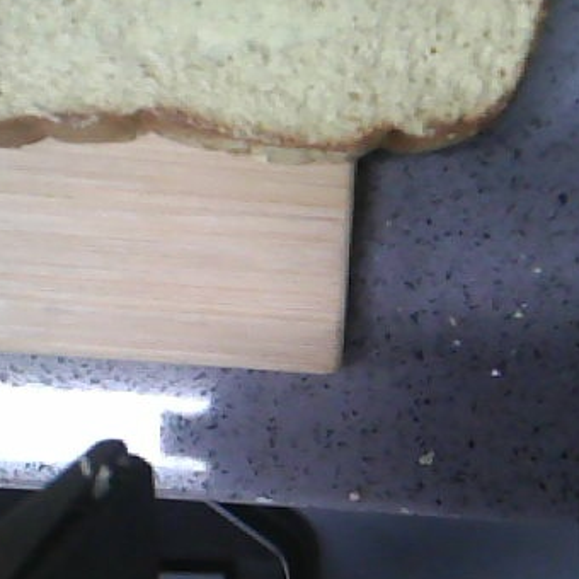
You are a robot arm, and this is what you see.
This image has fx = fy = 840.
Query: Where should a robot be, left or right of the wooden cutting board seen at column 152, row 249, to push it away from the side edge of the picture it's nearest?
Result: left
Query: Assuming x increases rightward, does the wooden cutting board seen at column 152, row 249 have a smaller x-coordinate than the image's centre pixel?
Result: yes
